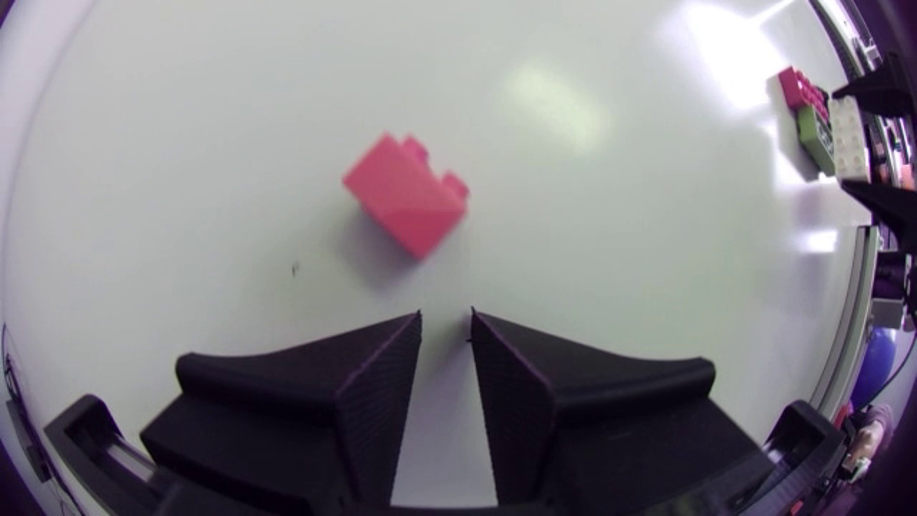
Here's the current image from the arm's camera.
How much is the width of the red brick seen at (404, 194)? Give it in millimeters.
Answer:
approx. 21 millimeters
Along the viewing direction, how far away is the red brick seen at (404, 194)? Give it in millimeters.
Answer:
approx. 87 millimeters
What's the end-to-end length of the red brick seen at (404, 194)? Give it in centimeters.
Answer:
approx. 3.2 centimeters
